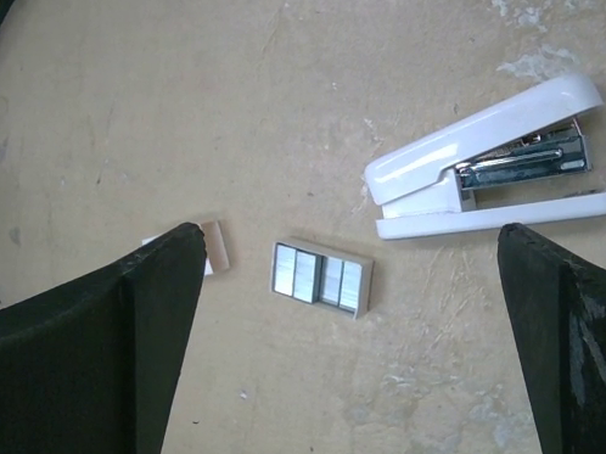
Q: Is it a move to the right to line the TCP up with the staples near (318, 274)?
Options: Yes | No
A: No
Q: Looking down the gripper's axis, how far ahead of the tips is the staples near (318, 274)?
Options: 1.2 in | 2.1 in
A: 2.1 in
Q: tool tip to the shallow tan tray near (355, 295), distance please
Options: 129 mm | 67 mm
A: 129 mm
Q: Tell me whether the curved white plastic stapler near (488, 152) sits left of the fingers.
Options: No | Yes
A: No
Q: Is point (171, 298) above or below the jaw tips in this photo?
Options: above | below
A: below
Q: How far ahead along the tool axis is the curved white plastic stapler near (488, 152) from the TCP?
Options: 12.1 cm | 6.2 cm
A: 6.2 cm
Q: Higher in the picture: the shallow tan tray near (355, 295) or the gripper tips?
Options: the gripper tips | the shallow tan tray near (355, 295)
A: the gripper tips
